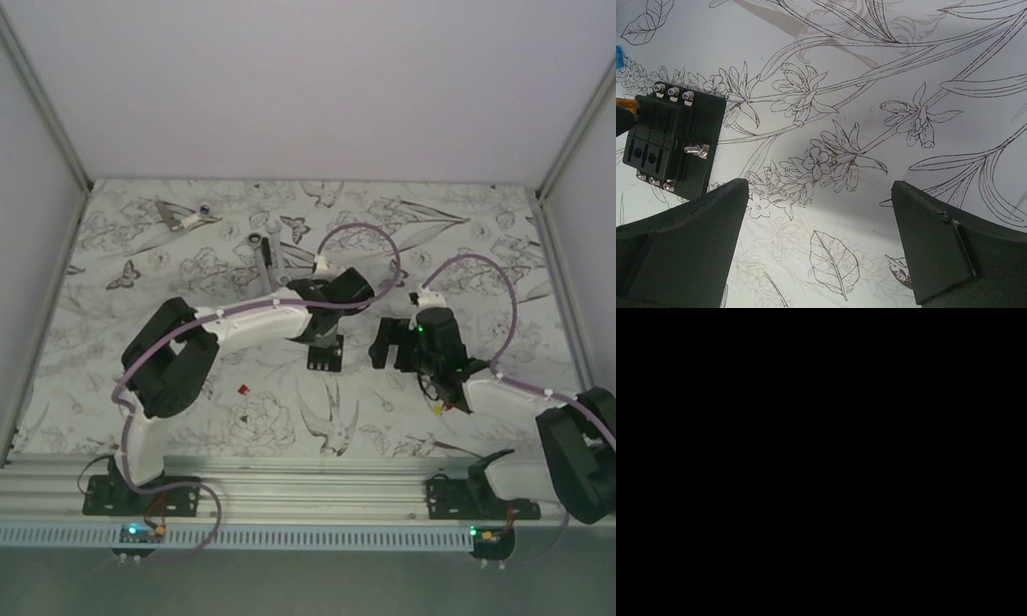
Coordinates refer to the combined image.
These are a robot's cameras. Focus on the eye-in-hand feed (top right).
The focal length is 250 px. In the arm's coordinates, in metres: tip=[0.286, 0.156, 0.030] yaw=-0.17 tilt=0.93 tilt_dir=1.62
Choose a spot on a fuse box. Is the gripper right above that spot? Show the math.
Fuse box: pixel (675, 144)
Going straight down, the gripper lands at: (825, 182)
Gap right in the picture ≈ -0.112 m
Gap up in the picture ≈ 0.027 m
Picture right, in the arm's axes = (cos(yaw), sin(yaw)) = (cos(-0.17), sin(-0.17)) = (0.986, -0.169)
Picture up, in the arm's axes = (-sin(yaw), cos(yaw)) = (0.169, 0.986)
Move = gap right · picture right + gap up · picture up = -0.112 · (0.986, -0.169) + 0.027 · (0.169, 0.986) = (-0.106, 0.046) m
New position = tip + move = (0.286, 0.156) + (-0.106, 0.046) = (0.180, 0.202) m
Length of the move = √((-0.106)² + 0.046²) = 0.116 m
Lined up (within 0.02 m)? 0.116 ≥ 0.02, so no
